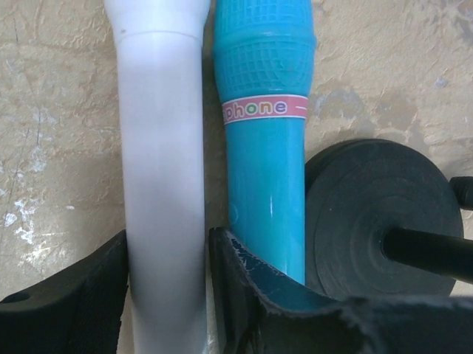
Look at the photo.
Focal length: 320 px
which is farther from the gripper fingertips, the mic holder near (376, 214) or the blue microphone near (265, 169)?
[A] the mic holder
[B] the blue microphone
A
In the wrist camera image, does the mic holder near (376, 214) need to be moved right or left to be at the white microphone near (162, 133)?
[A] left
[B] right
A
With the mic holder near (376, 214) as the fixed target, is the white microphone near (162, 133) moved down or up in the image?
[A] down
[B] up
A
